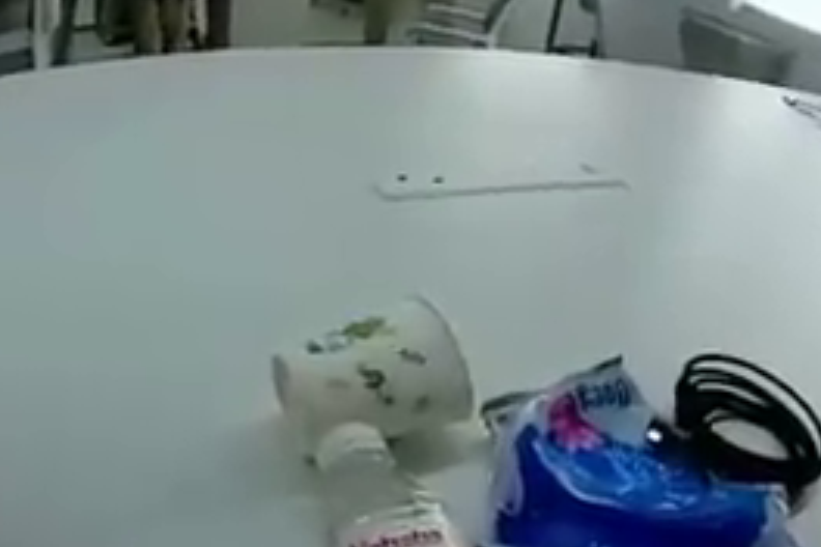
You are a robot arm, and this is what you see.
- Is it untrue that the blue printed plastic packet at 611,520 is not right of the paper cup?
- yes
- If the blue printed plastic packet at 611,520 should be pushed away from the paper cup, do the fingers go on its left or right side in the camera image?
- left
